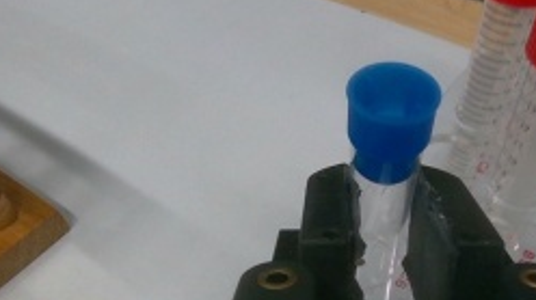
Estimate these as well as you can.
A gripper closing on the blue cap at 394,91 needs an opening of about 1.2 cm.
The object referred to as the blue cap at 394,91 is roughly 1.9 cm long.
